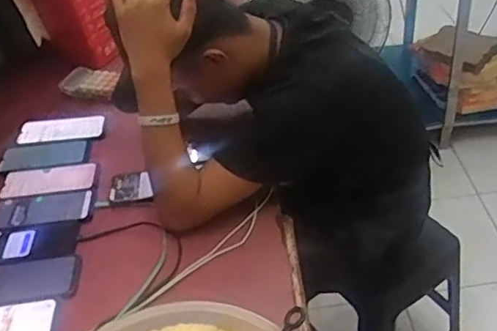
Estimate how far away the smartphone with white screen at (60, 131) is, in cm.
113.0
